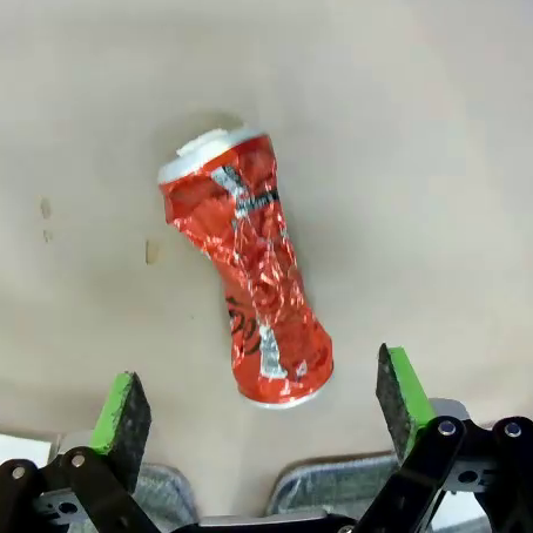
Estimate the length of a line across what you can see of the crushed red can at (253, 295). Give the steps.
True span ≈ 13.3 cm
Opposite edges: (204, 134), (287, 407)
Span in the image = √((287 - 204)² + (407 - 134)²) = 285 px
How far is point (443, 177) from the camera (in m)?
0.217
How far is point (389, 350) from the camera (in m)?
0.135
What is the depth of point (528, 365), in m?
0.278
